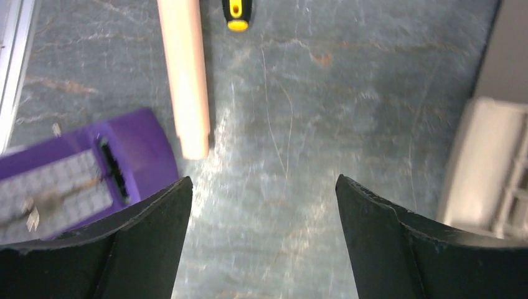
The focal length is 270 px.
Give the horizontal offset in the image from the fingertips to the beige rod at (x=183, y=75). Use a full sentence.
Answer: The lateral shift required before the jaws line up with the beige rod at (x=183, y=75) is 6.8 centimeters to the left.
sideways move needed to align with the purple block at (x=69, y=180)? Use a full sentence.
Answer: The lateral offset of the purple block at (x=69, y=180) from the gripper fingertips is 12.6 centimeters to the left.
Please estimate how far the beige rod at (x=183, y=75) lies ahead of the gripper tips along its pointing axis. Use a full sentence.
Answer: The fingertips would draw level with the beige rod at (x=183, y=75) after a forward move of 11.2 centimeters.
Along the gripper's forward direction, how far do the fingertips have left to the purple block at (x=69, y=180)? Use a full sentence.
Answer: Measured along the approach axis, the fingertips are short of the purple block at (x=69, y=180) by 1.4 centimeters.
